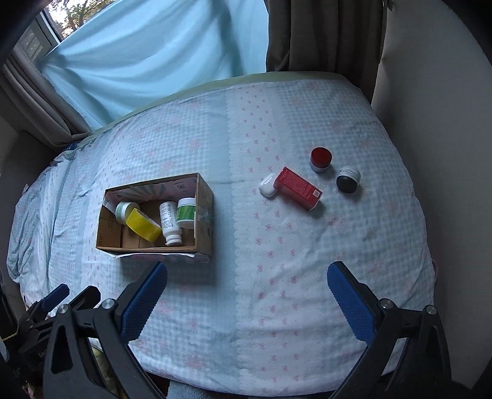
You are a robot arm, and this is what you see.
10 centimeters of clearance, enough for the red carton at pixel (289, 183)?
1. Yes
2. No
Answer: 1
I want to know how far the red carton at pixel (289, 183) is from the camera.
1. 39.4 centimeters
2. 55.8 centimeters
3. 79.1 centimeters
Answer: 1
